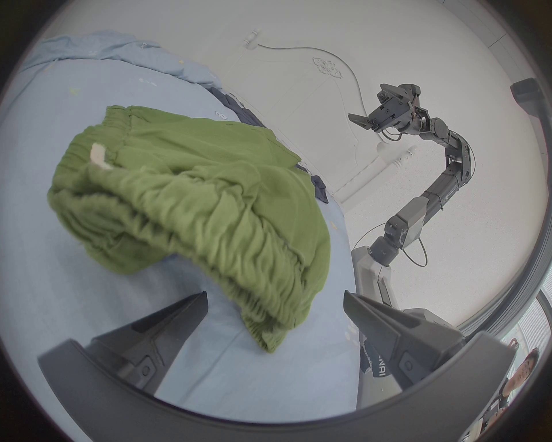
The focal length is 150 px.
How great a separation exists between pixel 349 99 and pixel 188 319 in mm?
1048

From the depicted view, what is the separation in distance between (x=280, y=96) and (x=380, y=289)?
1091mm

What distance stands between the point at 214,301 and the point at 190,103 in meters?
0.44

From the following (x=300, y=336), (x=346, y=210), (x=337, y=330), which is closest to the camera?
(x=300, y=336)

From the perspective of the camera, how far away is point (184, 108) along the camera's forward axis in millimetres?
240

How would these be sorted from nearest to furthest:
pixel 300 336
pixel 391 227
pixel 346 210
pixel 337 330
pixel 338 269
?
pixel 300 336 < pixel 337 330 < pixel 338 269 < pixel 391 227 < pixel 346 210

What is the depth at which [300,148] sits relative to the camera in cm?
84.1

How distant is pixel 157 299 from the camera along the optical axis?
0.07 m

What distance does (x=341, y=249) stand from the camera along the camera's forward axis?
1.269 ft

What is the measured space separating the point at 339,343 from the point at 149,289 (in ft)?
0.67

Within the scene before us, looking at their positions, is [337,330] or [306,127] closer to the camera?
[337,330]

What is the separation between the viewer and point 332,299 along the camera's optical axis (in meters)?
0.20

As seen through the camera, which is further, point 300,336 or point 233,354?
point 300,336

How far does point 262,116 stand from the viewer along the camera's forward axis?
0.85m

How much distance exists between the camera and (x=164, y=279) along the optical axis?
7.8 cm

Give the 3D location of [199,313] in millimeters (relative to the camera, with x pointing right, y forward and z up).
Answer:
(-46, 74, -55)

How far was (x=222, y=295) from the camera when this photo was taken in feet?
0.33

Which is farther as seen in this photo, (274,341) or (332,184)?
(332,184)

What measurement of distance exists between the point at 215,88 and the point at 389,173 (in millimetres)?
980

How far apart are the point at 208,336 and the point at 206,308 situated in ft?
0.06

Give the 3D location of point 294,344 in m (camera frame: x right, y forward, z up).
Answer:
(0.017, 0.109, -0.110)

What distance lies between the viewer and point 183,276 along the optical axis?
0.289 ft

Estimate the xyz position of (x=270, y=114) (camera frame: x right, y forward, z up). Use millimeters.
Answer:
(-33, 832, 684)
